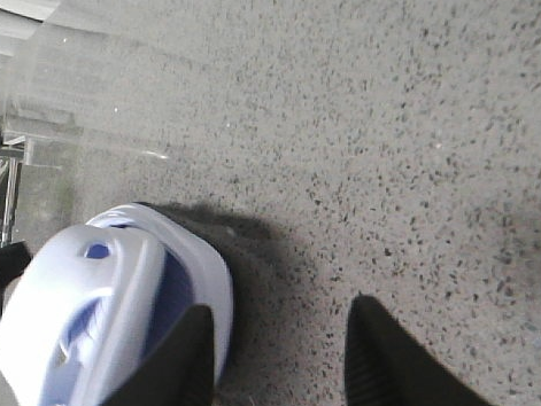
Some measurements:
Along the depth axis, the surface at x=253, y=109 lies beyond the surface at x=512, y=116 by 135 millimeters.
Along the depth axis, the surface at x=534, y=78 lies beyond the surface at x=417, y=383 by 87 millimeters.
Seen from the camera, the surface at x=435, y=242 lies at a depth of 191 millimeters.
The depth at the surface at x=481, y=16 is 186 millimeters.
The camera sees the surface at x=494, y=257 at a depth of 172 millimeters.
